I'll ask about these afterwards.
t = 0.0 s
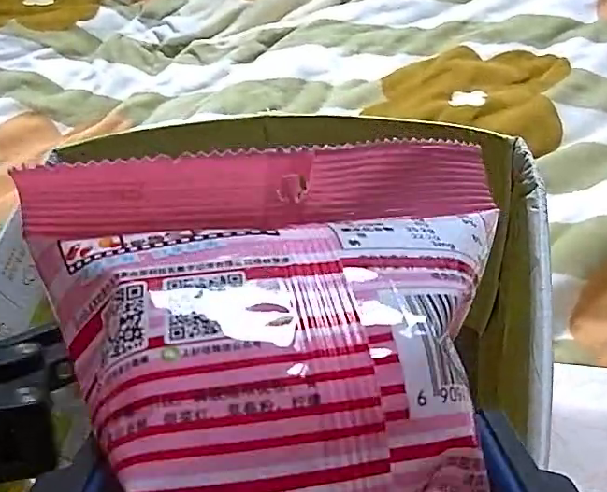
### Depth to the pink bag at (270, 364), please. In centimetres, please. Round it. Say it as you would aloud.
ten centimetres

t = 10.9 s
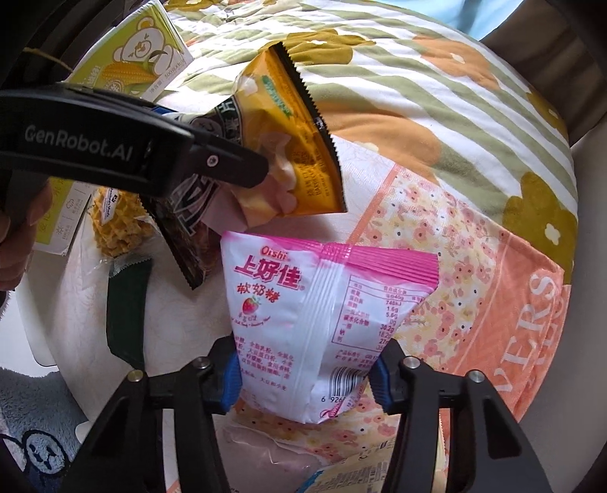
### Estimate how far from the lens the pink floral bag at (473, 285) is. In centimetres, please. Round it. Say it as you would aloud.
thirteen centimetres

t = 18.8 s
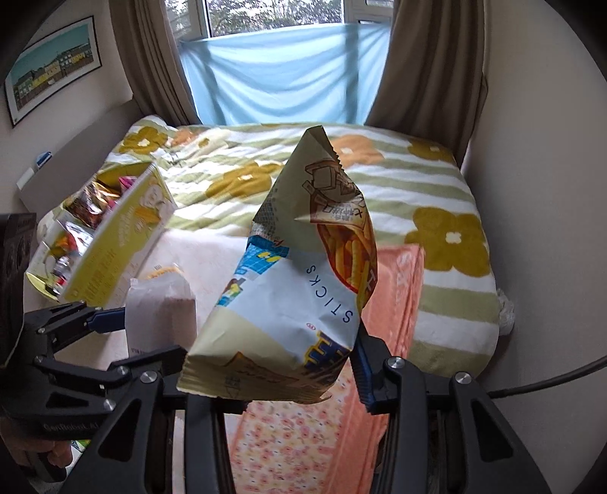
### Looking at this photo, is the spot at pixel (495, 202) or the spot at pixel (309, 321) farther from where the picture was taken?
the spot at pixel (495, 202)

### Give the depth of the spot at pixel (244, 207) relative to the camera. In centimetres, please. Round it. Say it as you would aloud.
sixty-seven centimetres

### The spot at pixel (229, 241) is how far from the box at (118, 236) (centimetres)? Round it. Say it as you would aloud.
nineteen centimetres

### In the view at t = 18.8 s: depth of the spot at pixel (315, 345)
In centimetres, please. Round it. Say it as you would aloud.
seven centimetres

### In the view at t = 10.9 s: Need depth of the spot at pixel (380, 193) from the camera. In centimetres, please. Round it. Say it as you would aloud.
fifteen centimetres

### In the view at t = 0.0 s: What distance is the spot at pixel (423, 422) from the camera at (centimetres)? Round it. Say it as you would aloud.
ten centimetres

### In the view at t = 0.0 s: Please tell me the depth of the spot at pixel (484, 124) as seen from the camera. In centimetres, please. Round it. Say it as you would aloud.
sixty-three centimetres

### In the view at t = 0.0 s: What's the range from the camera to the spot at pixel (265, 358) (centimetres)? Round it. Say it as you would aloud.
ten centimetres

